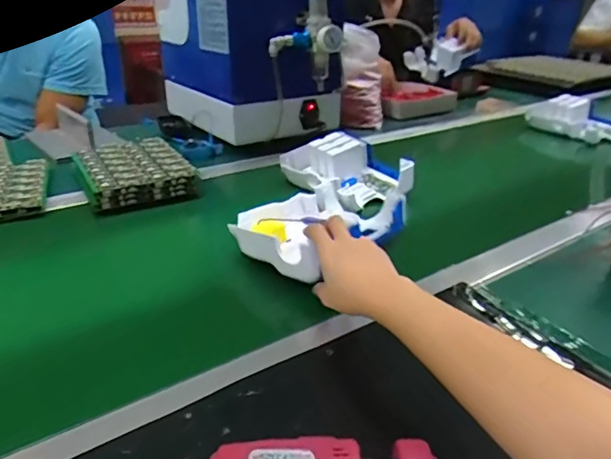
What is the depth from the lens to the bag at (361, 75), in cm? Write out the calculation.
Edges: (361, 26), (360, 128)
True span across the view: about 23.2 cm
Apparent span = sqrt((361 - 360)^2 + (128 - 26)^2) = 102 px
Focal length: about 490 px
Depth = focal length * true span / apparent span = 490 * 23.2 / 102 = 111.5 cm
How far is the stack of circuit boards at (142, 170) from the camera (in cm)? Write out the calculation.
Edges: (81, 185), (192, 165)
True span across the view: about 17.7 cm
Apparent span = sqrt((192 - 81)^2 + (185 - 165)^2) = 113 px
Depth = focal length * true span / apparent span = 490 * 17.7 / 113 = 76.8 cm
